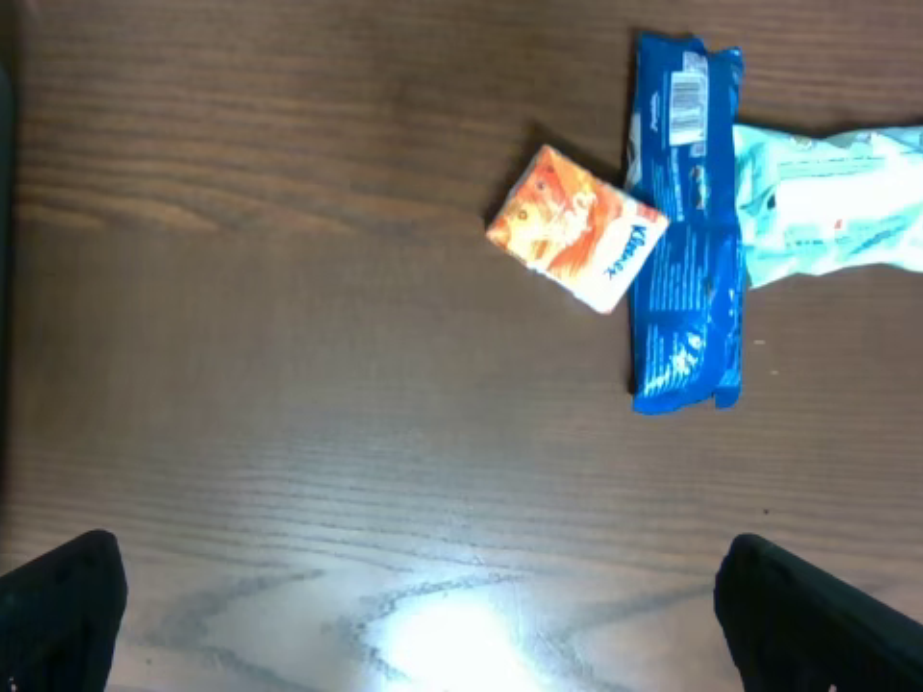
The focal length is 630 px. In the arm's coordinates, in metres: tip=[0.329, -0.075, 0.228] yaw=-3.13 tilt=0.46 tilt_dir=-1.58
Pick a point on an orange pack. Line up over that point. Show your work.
Orange pack: at (579, 231)
Where the gripper would land: (408, 415)
Gap right in the image ≈ 0.084 m
Gap up in the image ≈ 0.095 m
Image right, in the arm's axes = (cos(yaw), sin(yaw)) = (cos(-3.13), sin(-3.13)) = (-1.000, -0.012)
Image up, in the arm's axes = (-sin(yaw), cos(yaw)) = (0.012, -1.000)
Move = gap right × image right + gap up × image up = 0.084 × (-1.000, -0.012) + 0.095 × (0.012, -1.000) = (-0.083, -0.096) m
New position = tip + move = (0.329, -0.075) + (-0.083, -0.096) = (0.246, -0.171) m
Length of the move = √((-0.083)² + (-0.096)²) = 0.127 m
Lined up to begin with (within 0.02 m)? 0.127 ≥ 0.02, so no
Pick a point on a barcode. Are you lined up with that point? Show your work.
Barcode: at (687, 89)
Where the gripper would land: (408, 415)
Gap right in the image ≈ 0.131 m
Gap up in the image ≈ 0.160 m
Image right, in the arm's axes = (cos(yaw), sin(yaw)) = (cos(-3.13), sin(-3.13)) = (-1.000, -0.012)
Image up, in the arm's axes = (-sin(yaw), cos(yaw)) = (0.012, -1.000)
Move = gap right × image right + gap up × image up = 0.131 × (-1.000, -0.012) + 0.160 × (0.012, -1.000) = (-0.129, -0.162) m
New position = tip + move = (0.329, -0.075) + (-0.129, -0.162) = (0.200, -0.237) m
Length of the move = √((-0.129)² + (-0.162)²) = 0.207 m
Lined up (within 0.02 m)? 0.207 ≥ 0.02, so no
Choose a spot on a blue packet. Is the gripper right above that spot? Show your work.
Blue packet: at (687, 296)
Where the gripper would land: (408, 415)
Gap right in the image ≈ 0.133 m
Gap up in the image ≈ 0.061 m
Image right, in the arm's axes = (cos(yaw), sin(yaw)) = (cos(-3.13), sin(-3.13)) = (-1.000, -0.012)
Image up, in the arm's axes = (-sin(yaw), cos(yaw)) = (0.012, -1.000)
Move = gap right × image right + gap up × image up = 0.133 × (-1.000, -0.012) + 0.061 × (0.012, -1.000) = (-0.132, -0.063) m
New position = tip + move = (0.329, -0.075) + (-0.132, -0.063) = (0.197, -0.138) m
Length of the move = √((-0.132)² + (-0.063)²) = 0.146 m
Lined up (within 0.02 m)? 0.146 ≥ 0.02, so no
